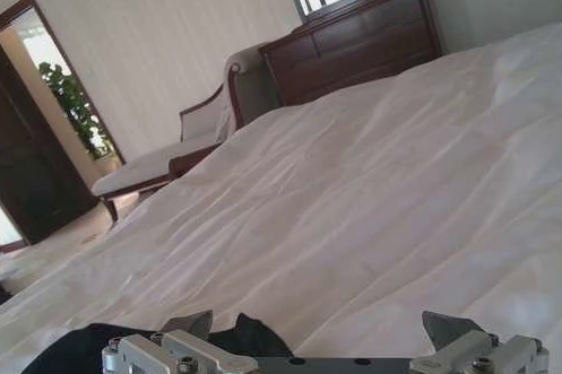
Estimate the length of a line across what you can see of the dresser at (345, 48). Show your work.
Physical size ≈ 111.1 cm
Edges: (273, 77), (432, 14)
Size in pixels = √((432 − 273)² + (77 − 14)²) = 171 px
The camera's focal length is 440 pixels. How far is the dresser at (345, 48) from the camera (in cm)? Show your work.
Depth = focal length × physical size / size in pixels = 440 × 111.1 / 171 = 285.9 cm
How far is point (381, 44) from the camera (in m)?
2.780
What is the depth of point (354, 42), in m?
2.827
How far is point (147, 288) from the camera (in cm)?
65.2
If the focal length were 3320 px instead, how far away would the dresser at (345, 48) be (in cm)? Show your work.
Depth = focal length × physical size / size in pixels = 3320 × 111.1 / 171 = 2157.0 cm
